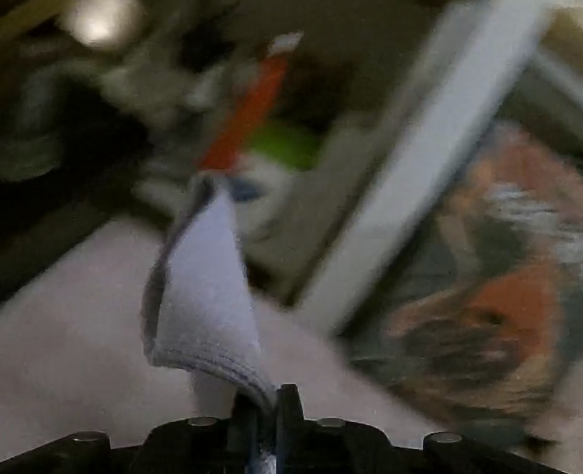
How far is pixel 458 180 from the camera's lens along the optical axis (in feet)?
1.312

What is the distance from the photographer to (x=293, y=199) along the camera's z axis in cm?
49.5

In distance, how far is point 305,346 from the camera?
417mm

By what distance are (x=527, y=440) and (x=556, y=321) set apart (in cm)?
14.0

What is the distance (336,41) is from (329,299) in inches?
13.75

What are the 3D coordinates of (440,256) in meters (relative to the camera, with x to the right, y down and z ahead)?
(0.117, 0.015, 0.406)

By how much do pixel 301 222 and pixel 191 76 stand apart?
0.212 meters

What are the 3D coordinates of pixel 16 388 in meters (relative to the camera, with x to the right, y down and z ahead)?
(-0.139, 0.075, 0.236)

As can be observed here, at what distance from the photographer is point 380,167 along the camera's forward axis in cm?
42.7

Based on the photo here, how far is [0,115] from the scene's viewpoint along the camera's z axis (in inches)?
10.93

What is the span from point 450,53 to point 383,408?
0.291 metres

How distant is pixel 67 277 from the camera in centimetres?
33.0

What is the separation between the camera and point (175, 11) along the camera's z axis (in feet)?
1.879

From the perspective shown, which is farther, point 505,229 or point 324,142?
point 324,142

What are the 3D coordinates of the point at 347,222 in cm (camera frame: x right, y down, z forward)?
(4.6, -1.3, 44.4)

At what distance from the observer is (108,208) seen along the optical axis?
0.411m

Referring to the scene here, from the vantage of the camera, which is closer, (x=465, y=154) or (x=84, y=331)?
(x=84, y=331)

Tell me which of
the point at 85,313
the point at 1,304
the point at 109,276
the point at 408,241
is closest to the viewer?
the point at 1,304

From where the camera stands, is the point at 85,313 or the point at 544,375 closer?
the point at 85,313

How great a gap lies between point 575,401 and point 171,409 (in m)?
0.367

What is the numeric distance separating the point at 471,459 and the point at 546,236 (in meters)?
0.355

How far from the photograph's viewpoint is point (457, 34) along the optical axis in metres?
0.403

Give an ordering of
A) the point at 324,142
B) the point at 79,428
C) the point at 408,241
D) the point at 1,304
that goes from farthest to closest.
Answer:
1. the point at 324,142
2. the point at 408,241
3. the point at 1,304
4. the point at 79,428
